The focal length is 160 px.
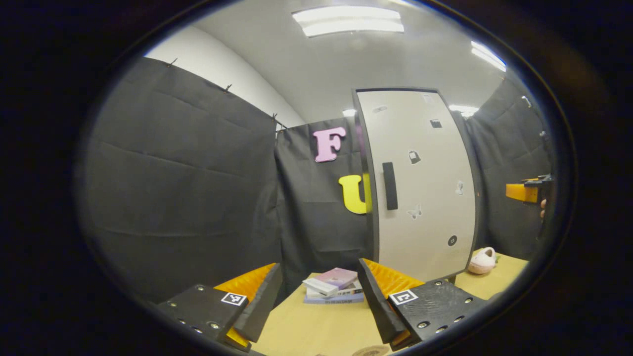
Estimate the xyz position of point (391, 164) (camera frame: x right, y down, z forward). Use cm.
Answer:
(20.4, -4.5, 38.9)

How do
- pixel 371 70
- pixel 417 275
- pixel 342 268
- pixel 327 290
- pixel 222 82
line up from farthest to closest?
1. pixel 371 70
2. pixel 222 82
3. pixel 342 268
4. pixel 327 290
5. pixel 417 275

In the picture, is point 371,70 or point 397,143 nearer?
point 397,143

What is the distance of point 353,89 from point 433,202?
0.572 meters

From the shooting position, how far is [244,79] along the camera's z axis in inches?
54.48

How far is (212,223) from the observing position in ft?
2.150

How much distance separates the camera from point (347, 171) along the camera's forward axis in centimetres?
115.4

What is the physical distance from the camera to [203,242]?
0.564m

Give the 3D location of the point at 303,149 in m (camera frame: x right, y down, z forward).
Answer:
(-0.102, -0.290, 1.323)

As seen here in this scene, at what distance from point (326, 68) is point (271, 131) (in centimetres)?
144.3

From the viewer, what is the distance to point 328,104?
2.646 meters

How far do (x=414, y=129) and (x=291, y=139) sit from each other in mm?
1130

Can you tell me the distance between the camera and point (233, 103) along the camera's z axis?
3.044ft

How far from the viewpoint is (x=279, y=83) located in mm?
2014

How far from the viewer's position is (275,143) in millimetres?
1383

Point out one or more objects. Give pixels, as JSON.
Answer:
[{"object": "round tan coaster", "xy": [371, 351]}, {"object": "desk", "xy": [316, 326]}]

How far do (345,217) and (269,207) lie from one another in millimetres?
540

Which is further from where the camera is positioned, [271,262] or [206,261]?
[271,262]
